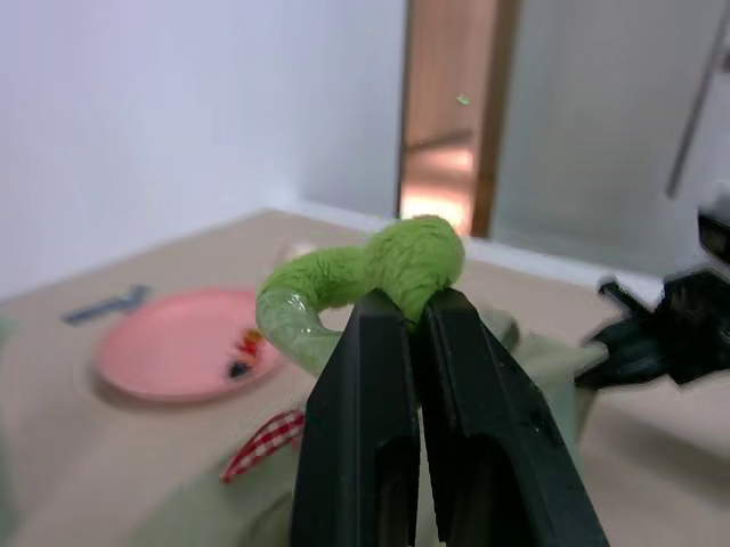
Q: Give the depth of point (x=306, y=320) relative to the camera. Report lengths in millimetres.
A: Approx. 125 millimetres
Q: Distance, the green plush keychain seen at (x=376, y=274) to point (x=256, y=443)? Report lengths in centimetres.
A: Approx. 27.8 centimetres
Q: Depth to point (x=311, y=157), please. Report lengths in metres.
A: Approx. 0.966 metres
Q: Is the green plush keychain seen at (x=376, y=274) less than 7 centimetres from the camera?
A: No
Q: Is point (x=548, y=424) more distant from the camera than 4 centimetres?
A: Yes
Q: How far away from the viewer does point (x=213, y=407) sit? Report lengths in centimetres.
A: Approx. 38.4 centimetres
